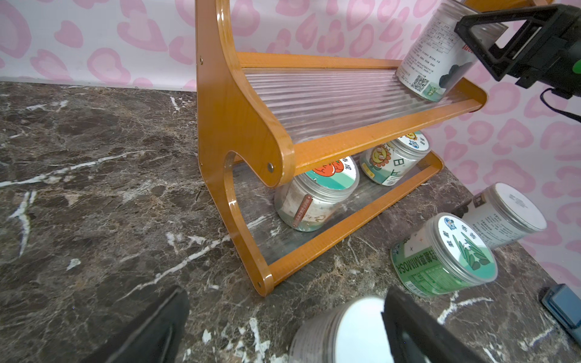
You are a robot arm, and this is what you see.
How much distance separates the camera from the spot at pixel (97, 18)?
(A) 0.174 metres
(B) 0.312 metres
(B)
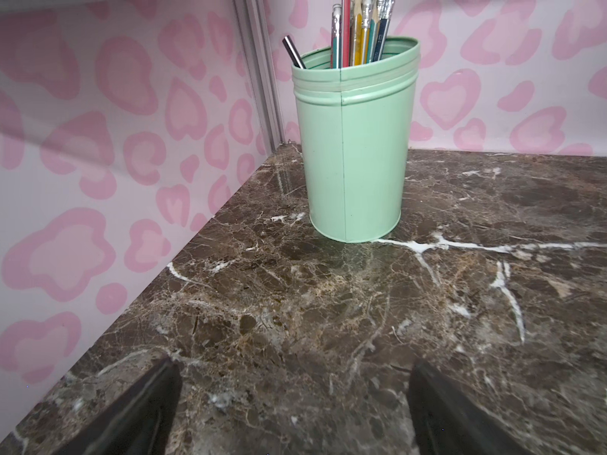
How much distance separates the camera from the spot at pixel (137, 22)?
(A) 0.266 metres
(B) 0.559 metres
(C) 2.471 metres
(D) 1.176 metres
(A)
